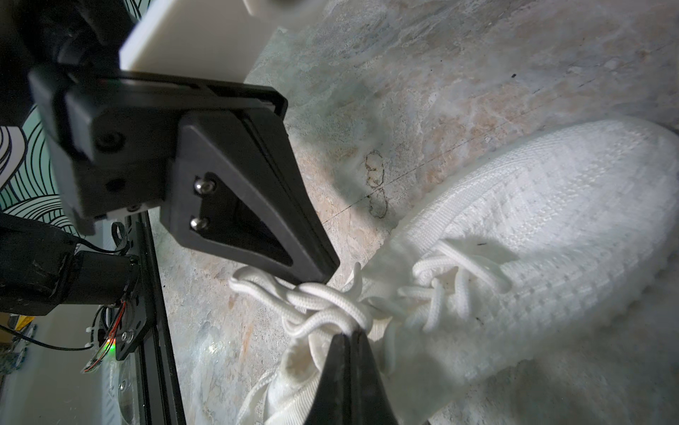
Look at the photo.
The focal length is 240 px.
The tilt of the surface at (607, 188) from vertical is 87 degrees.
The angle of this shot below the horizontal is 53 degrees.
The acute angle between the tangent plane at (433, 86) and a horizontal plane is 0 degrees.
